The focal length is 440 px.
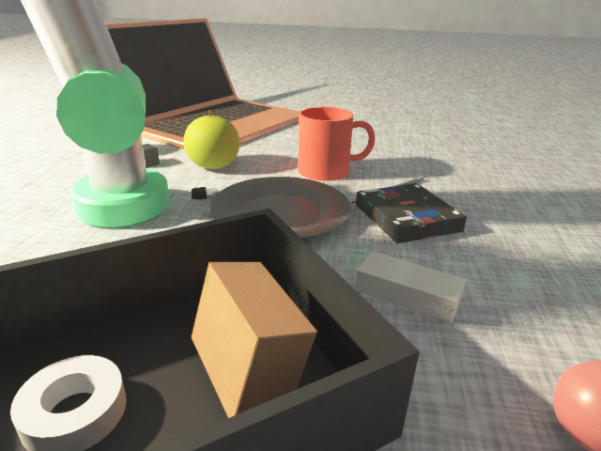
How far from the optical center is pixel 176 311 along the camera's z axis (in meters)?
0.38

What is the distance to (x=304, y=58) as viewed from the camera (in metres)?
1.68

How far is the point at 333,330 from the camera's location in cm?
32.2

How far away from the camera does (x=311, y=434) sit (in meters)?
0.23

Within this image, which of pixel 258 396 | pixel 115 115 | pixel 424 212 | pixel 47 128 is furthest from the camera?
pixel 47 128

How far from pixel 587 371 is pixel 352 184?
0.41 metres

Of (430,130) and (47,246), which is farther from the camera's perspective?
(430,130)

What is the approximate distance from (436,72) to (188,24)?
881mm

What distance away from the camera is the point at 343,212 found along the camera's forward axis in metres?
0.53

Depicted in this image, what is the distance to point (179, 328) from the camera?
366mm

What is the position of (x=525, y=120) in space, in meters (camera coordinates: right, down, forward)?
(0.498, -0.232, 0.980)

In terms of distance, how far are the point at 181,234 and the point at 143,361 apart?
101 mm

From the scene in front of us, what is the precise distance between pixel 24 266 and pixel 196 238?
124 mm

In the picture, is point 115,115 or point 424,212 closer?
point 115,115

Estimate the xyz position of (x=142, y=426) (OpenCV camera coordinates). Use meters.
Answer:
(-0.102, 0.129, 0.285)

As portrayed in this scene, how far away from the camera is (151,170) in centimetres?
57.8

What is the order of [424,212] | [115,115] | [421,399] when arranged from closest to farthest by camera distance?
[421,399], [115,115], [424,212]

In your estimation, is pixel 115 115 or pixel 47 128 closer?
pixel 115 115

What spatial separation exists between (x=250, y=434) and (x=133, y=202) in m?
0.36

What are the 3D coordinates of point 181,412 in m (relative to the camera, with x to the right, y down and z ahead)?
(-0.079, 0.125, 0.295)

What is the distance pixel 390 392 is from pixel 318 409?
5.0 cm

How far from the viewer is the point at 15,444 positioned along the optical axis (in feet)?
0.89

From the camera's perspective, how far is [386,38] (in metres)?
2.36
